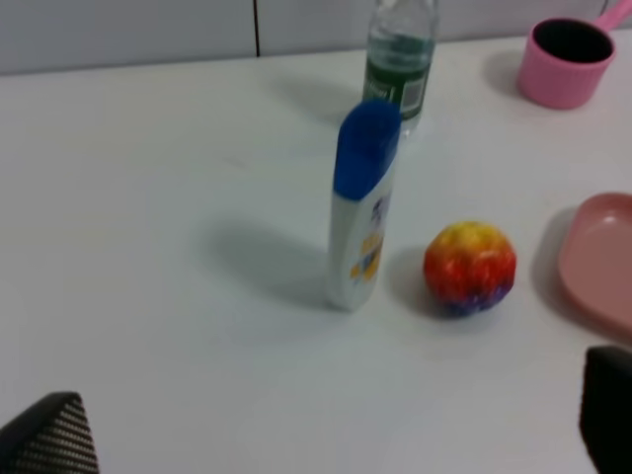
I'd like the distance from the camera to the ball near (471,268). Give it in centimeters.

42.1

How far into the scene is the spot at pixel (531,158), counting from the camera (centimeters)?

58.5

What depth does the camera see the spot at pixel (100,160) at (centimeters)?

55.8

